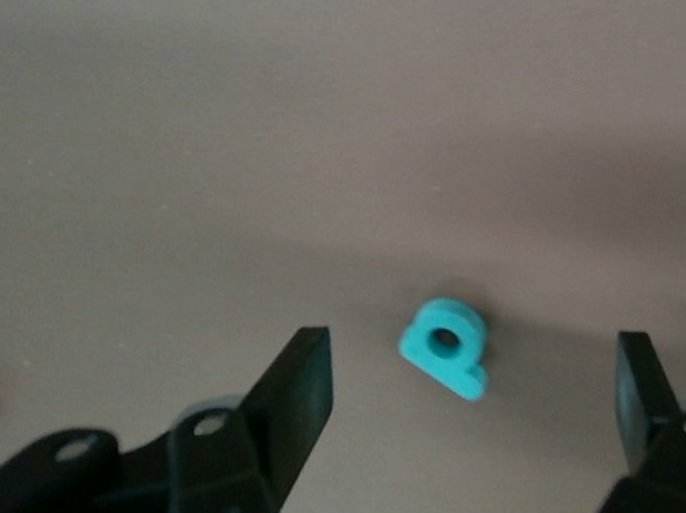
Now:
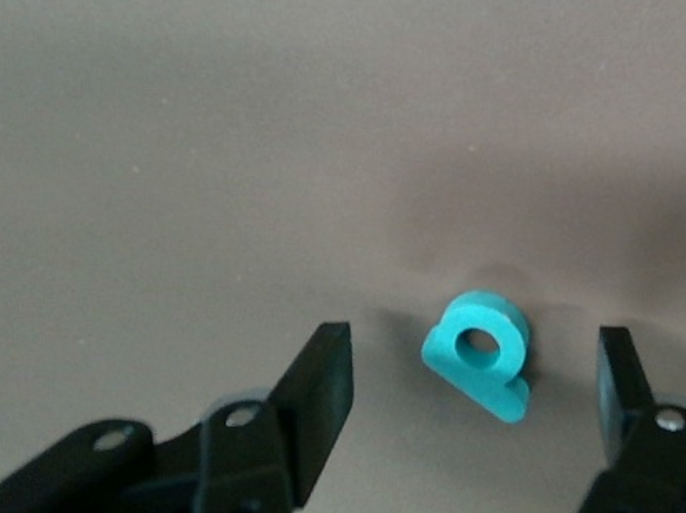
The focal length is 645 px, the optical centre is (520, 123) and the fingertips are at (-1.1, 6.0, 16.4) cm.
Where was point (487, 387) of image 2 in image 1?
[452, 373]
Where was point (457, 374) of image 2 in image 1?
[428, 363]
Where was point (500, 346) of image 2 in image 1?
[463, 342]
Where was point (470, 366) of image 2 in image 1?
[439, 356]
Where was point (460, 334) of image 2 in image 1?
[432, 332]
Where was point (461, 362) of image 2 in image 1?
[432, 353]
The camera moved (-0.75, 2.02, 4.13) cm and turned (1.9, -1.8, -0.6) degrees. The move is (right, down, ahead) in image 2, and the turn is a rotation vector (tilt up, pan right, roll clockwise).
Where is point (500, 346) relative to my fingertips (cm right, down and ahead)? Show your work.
Match in image 1: (463, 342)
Lens distortion: small
Corrected for the turn = (463, 342) rotated by (-1.9, 1.8, 0.6) degrees = (480, 365)
Shift in x = 480 - 500 = -20 px
Pixels from centre = 480 - 520 = -40 px
Depth = (focal length × move right - pixels from centre × move ahead) / shift = (645 × (-0.75) - (-40) × 4.13) / (-20) = (-483.75 - (-165.2)) / (-20) = -318.55 / (-20) = 15.9 cm
Right of the camera = (x - centre x) × depth / focal length = (500 - 520) × 15.9 / 645 = -0.5 cm
Down from the camera = (y - centre y) × depth / focal length = (346 - 123) × 15.9 / 645 = 5.5 cm
Offset = (right, down, depth) - fingertips = (-0.5, 5.5, 15.9) - (-1.1, 6.0, 16.4) = (0.6, -0.5, -0.5) cm
If I closed now, would that point be between the fingertips? yes
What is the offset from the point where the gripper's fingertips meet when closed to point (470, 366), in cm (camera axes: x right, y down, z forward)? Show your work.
Match in image 1: (439, 356)
Lens distortion: small
Corrected for the turn = (439, 356) rotated by (-1.9, 1.8, 0.6) degrees = (456, 379)
Shift in x = 456 - 470 = -14 px
Pixels from centre = 456 - 520 = -64 px
Depth = (focal length × move right - pixels from centre × move ahead) / shift = (645 × (-0.75) - (-64) × 4.13) / (-14) = (-483.75 - (-264.32)) / (-14) = -219.43 / (-14) = 15.7 cm
Right of the camera = (x - centre x) × depth / focal length = (470 - 520) × 15.7 / 645 = -1.2 cm
Down from the camera = (y - centre y) × depth / focal length = (366 - 123) × 15.7 / 645 = 5.9 cm
Offset = (right, down, depth) - fingertips = (-1.2, 5.9, 15.7) - (-1.1, 6.0, 16.4) = (-0.1, -0.1, -0.7) cm
If I closed now, would that point be between the fingertips? yes
